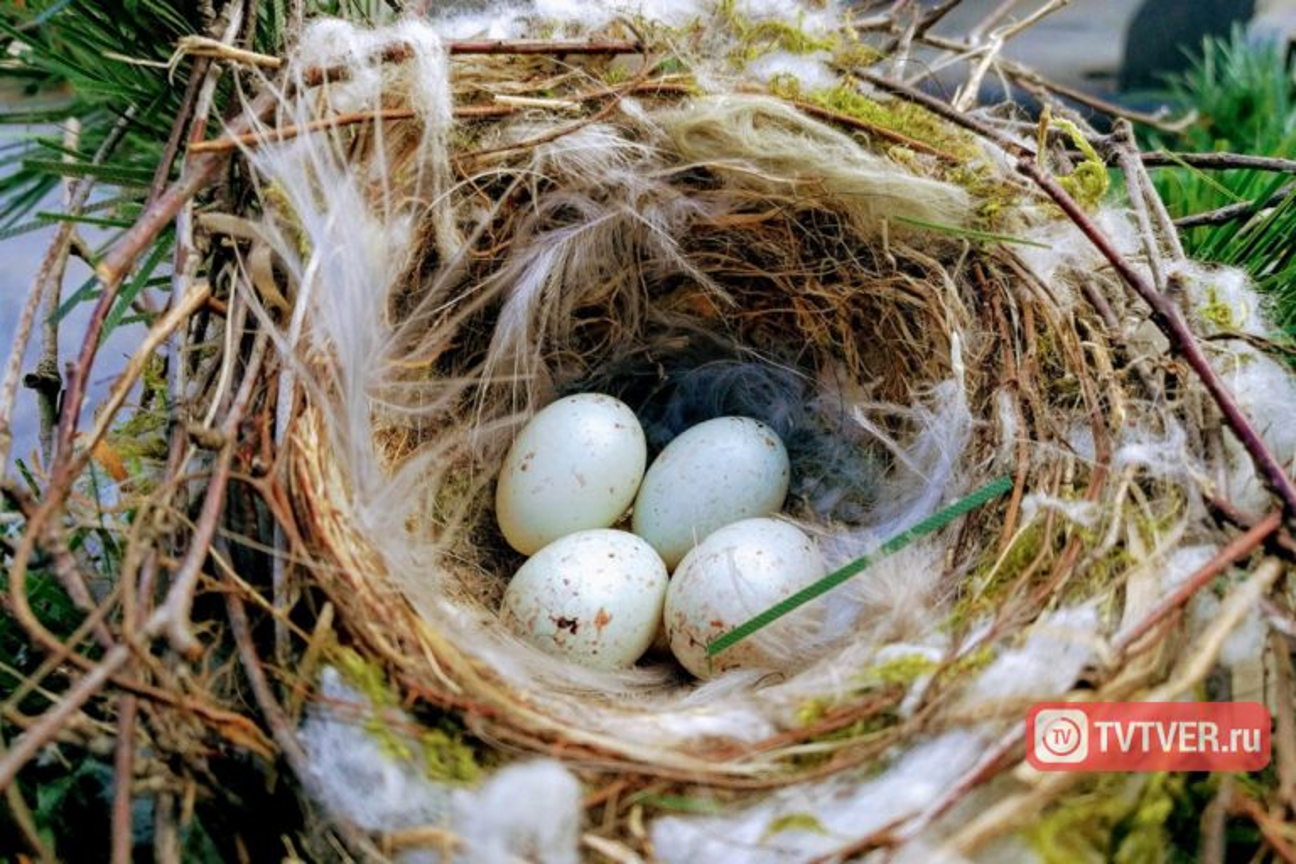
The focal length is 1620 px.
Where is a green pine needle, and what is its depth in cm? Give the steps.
Pixel: (863, 562)
Edge pixels: (707, 653), (1011, 481)
Apparent size = sqrt((1011 - 707)**2 + (653 - 481)**2) = 349 px
True size ~ 3.5 cm
Depth = focal length * true size / apparent size = 1620 * 3.5 / 349 = 16.2 cm
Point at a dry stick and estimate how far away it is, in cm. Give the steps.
Pixel: (1131, 277)
Edge pixels: (874, 75), (1293, 520)
Apparent size = sqrt((1293 - 874)**2 + (520 - 75)**2) = 611 px
True size ~ 6.0 cm
Depth = focal length * true size / apparent size = 1620 * 6.0 / 611 = 15.9 cm
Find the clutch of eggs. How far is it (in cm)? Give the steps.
Pixel: (669, 522)
Edge pixels: (496, 515), (817, 556)
Apparent size = sqrt((817 - 496)**2 + (556 - 515)**2) = 324 px
True size ~ 3.8 cm
Depth = focal length * true size / apparent size = 1620 * 3.8 / 324 = 19.0 cm
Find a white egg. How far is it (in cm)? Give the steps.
Pixel: (589, 598)
Edge pixels: (502, 610), (665, 588)
Apparent size = sqrt((665 - 502)**2 + (610 - 588)**2) = 164 px
True size ~ 1.9 cm
Depth = focal length * true size / apparent size = 1620 * 1.9 / 164 = 18.8 cm
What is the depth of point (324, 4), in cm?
18.9
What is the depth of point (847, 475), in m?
0.203
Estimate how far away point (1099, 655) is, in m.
0.140
